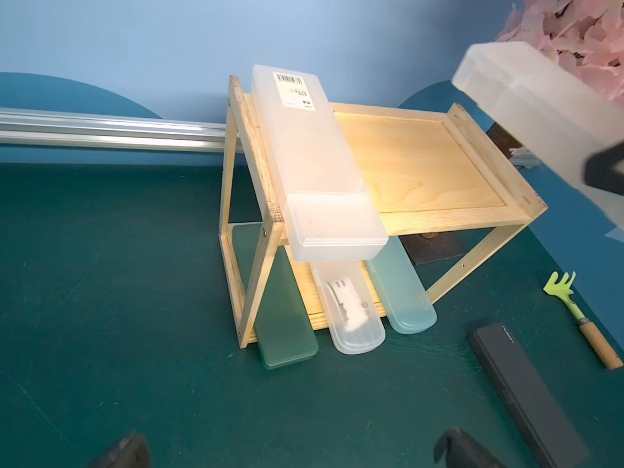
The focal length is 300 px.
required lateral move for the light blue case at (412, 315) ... Right.
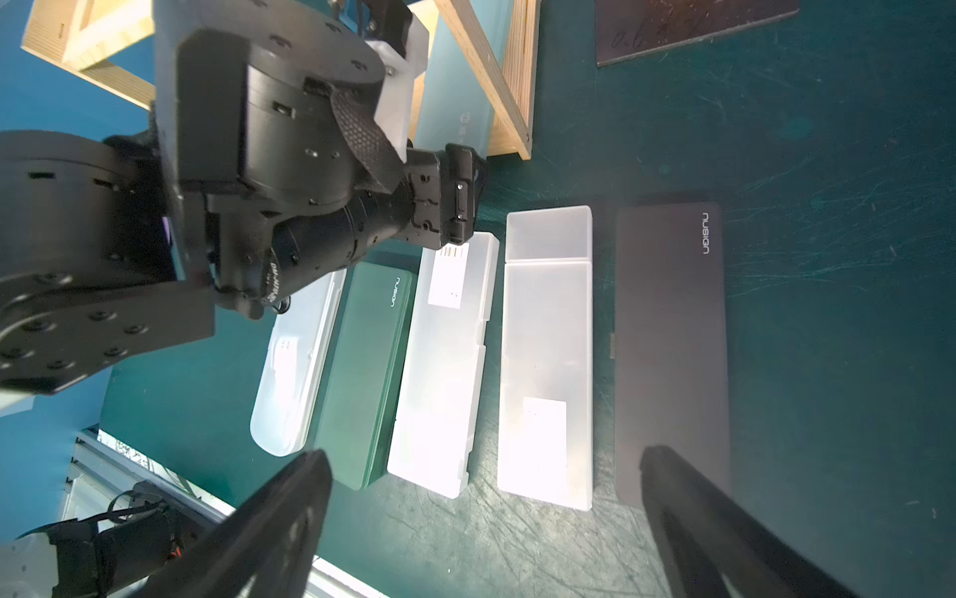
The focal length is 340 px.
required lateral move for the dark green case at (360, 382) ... Left.
